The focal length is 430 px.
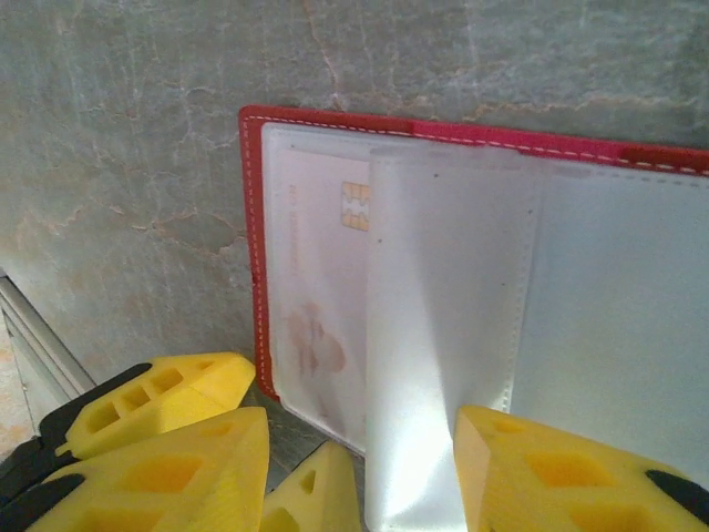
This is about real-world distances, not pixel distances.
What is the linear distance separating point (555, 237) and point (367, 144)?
0.050 metres

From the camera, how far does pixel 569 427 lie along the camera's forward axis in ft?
0.320

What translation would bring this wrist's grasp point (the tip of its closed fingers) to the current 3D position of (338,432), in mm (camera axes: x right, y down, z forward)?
(-8, 24, 57)

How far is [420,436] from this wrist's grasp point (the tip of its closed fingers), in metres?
0.020

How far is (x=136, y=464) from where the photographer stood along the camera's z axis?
2.70 inches

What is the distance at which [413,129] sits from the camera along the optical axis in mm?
100

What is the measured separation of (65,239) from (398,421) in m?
0.278

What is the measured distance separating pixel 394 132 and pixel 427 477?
0.278 feet

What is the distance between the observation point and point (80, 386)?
0.377m

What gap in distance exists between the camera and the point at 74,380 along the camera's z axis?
384 millimetres

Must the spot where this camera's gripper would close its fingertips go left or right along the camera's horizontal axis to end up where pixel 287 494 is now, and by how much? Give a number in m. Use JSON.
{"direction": "left", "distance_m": 0.020}

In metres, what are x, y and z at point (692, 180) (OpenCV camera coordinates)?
(0.056, -0.014, 0.071)

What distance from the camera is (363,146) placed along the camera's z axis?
11.0 centimetres

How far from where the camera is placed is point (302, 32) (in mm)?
114

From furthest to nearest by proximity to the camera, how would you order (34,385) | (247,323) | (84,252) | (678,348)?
(34,385)
(84,252)
(247,323)
(678,348)

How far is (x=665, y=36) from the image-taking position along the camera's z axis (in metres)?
0.069

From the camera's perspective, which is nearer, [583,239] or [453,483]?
[583,239]

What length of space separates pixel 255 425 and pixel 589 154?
3.18 inches

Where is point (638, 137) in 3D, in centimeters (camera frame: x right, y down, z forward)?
(4.9, -2.2, 7.4)

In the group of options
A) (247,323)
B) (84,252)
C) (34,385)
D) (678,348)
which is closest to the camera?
(678,348)

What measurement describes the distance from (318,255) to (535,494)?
0.291 feet

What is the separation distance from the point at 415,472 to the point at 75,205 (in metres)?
0.250

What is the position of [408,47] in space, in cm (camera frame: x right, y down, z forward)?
(1.1, -4.8, 9.6)

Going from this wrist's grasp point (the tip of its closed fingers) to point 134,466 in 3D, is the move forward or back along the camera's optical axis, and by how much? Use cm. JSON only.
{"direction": "back", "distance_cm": 2.5}

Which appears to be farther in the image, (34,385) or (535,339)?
(34,385)

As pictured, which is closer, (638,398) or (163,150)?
(638,398)

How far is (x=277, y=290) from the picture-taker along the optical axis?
150 mm
